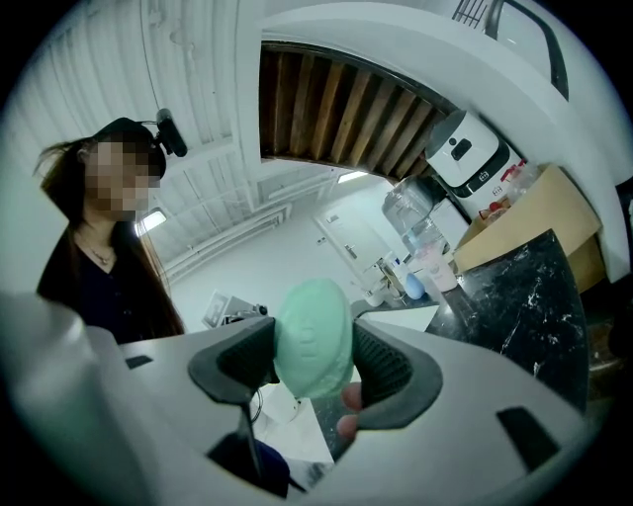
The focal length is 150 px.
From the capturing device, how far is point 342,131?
153.8 centimetres

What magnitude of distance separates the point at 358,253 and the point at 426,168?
1933 mm

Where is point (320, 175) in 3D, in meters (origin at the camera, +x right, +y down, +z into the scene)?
(0.094, -1.356, 2.657)

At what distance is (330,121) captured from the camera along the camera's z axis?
1395mm

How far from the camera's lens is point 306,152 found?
1813 millimetres

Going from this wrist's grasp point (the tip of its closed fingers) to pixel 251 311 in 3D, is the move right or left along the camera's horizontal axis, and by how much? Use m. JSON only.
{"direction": "left", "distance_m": 0.097}

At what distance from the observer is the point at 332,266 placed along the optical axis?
2.717 m

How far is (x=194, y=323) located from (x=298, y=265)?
6.631 feet

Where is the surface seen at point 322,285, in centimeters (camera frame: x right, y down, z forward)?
(0.5, 2.9, 10.8)

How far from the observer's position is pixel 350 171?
3.024 meters

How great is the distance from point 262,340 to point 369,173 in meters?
2.452

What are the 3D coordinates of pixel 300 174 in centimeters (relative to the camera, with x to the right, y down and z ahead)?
(-27.9, -128.2, 246.9)

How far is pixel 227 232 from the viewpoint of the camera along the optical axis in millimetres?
2146

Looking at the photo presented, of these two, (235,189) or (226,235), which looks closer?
(235,189)

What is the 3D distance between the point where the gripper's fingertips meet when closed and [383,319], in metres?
0.592

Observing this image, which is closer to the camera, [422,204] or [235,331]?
[235,331]

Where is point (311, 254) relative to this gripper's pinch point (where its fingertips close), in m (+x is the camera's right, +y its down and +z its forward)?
(-0.085, 0.089, 2.631)

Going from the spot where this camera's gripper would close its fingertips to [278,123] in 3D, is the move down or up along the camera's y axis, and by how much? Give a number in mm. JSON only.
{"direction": "up", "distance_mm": 1439}

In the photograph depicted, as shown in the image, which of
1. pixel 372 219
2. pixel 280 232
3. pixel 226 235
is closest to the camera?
pixel 226 235

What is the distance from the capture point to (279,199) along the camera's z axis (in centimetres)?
229.4

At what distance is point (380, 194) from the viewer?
153.98 inches

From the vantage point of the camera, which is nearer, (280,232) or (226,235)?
(226,235)

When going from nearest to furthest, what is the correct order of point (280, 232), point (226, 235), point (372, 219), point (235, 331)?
point (235, 331) < point (226, 235) < point (280, 232) < point (372, 219)

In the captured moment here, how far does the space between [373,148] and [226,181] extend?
6.843 ft

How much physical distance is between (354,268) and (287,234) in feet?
4.746

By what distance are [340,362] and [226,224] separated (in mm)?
2899

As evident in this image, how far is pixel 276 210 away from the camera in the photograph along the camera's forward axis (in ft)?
8.207
